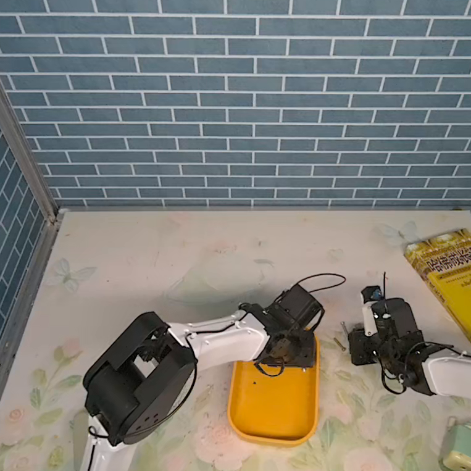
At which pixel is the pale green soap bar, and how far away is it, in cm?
(466, 455), 76.5 cm
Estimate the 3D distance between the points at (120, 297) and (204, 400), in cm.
31.8
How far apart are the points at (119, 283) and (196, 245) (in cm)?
21.0
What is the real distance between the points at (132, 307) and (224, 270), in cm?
23.2
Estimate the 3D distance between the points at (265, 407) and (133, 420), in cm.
43.5
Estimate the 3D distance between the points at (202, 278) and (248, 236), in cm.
17.4
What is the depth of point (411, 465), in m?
0.826
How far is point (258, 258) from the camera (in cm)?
113.7
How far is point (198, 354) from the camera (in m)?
0.542
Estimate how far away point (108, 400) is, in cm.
51.6
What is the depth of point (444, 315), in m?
1.033
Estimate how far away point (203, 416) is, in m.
0.880
